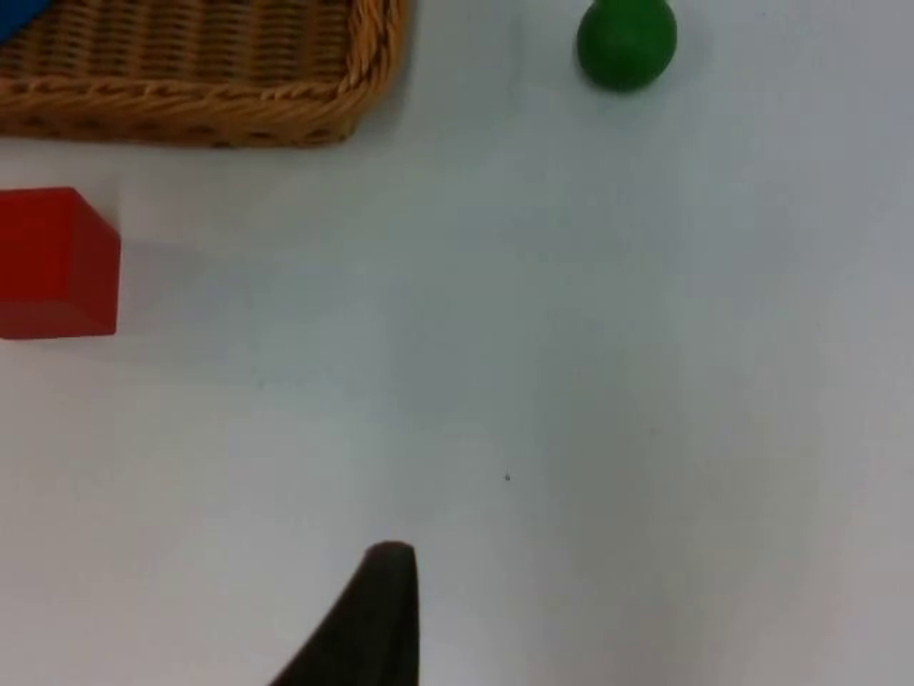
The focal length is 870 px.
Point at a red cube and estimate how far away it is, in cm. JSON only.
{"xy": [54, 266], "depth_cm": 33.7}
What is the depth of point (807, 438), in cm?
36.1
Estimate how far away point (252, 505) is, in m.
0.358
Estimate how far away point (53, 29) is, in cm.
41.0
